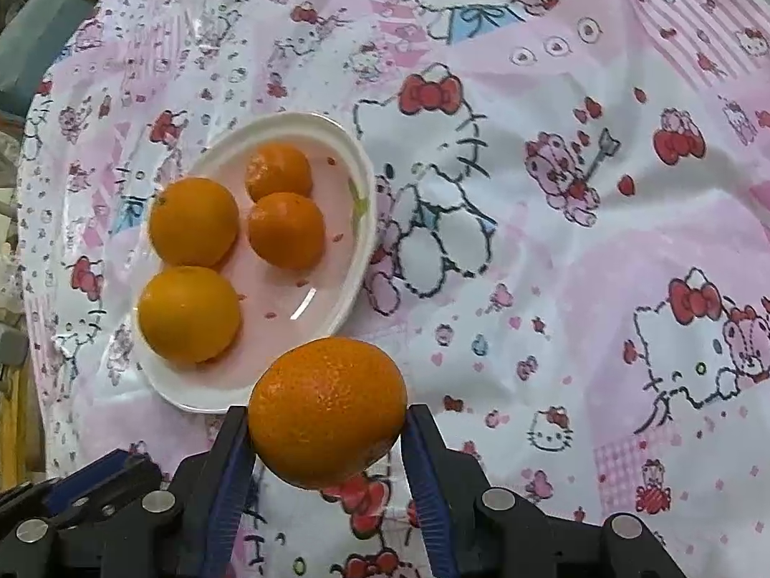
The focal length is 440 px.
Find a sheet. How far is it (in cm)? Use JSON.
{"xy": [597, 131], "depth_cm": 17.5}
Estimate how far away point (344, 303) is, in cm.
20.1
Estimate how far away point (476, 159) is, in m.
0.201
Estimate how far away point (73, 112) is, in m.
0.463
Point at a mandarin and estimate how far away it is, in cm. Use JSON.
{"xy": [326, 413], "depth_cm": 10.5}
